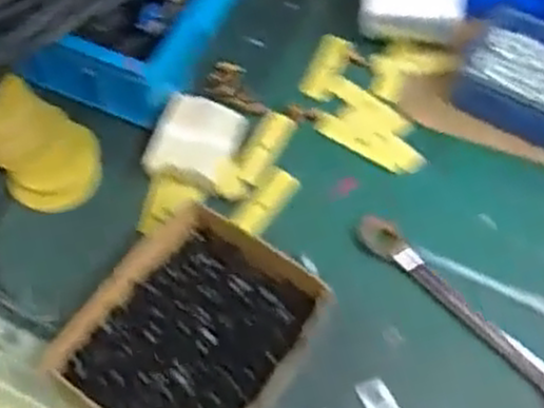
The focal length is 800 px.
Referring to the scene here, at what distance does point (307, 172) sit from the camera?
696 millimetres

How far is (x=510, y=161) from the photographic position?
0.704 m

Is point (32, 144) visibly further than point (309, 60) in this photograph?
No

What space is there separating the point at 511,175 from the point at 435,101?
0.318 feet

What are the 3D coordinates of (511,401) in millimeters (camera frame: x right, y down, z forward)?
(166, 137, 596)

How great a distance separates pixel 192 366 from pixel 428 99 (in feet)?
1.094

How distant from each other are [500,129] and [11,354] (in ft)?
1.477

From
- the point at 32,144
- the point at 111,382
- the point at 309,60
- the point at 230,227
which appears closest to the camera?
the point at 111,382

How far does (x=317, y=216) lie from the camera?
672mm

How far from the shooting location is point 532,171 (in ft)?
2.294

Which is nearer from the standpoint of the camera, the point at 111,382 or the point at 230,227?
the point at 111,382

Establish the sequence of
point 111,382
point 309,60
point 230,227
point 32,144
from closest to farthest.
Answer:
point 111,382, point 230,227, point 32,144, point 309,60

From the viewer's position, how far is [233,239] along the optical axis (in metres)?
0.619

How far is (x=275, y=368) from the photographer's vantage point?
1.847ft

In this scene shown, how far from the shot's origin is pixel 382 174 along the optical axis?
69.4cm

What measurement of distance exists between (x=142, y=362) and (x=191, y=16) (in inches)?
12.16

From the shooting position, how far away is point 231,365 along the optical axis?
58.5cm

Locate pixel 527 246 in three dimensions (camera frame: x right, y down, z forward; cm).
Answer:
(20.1, 3.2, 66.6)

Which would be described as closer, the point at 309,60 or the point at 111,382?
the point at 111,382

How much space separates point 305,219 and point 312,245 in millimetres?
24

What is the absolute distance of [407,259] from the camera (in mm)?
641

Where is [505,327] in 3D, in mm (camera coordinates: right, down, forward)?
(171, 90, 626)

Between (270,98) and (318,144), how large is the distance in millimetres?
73
